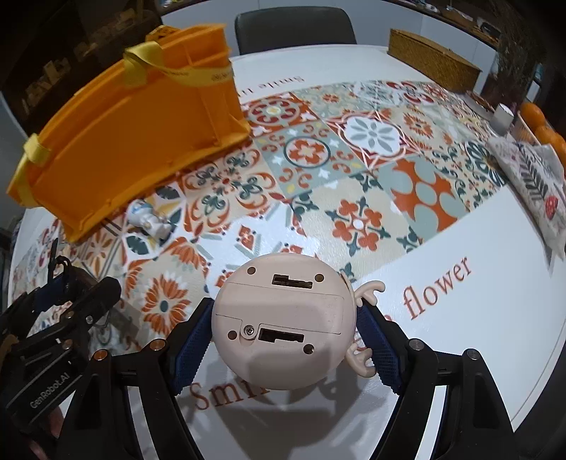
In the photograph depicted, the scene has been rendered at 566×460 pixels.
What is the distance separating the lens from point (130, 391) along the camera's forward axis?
0.424ft

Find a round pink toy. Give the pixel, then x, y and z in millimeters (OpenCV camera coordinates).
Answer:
(283, 320), at (-1, 33, 90)

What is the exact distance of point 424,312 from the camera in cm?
14.7

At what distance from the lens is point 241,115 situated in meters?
0.224

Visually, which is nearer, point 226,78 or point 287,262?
point 287,262

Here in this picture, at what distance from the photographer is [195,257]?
0.180m

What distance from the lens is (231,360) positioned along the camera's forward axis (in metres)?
0.086

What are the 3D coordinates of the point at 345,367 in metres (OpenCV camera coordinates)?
(0.043, 0.090, 0.137)

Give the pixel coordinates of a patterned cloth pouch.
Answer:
[533, 176]

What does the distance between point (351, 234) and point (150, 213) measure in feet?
0.609

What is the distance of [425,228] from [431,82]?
1.486 ft

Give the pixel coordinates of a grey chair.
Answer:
(293, 30)

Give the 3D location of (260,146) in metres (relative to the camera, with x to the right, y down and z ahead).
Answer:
(-0.029, -0.112, 0.232)

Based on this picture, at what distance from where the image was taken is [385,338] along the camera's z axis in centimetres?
7.8

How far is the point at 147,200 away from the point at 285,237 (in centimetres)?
17.1

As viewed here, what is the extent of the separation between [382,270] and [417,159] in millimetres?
153

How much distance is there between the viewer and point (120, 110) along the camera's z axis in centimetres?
12.0

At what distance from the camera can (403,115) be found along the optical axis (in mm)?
249

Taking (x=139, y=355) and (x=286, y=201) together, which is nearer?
(x=139, y=355)

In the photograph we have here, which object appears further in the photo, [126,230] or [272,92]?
[272,92]

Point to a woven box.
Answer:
(431, 61)
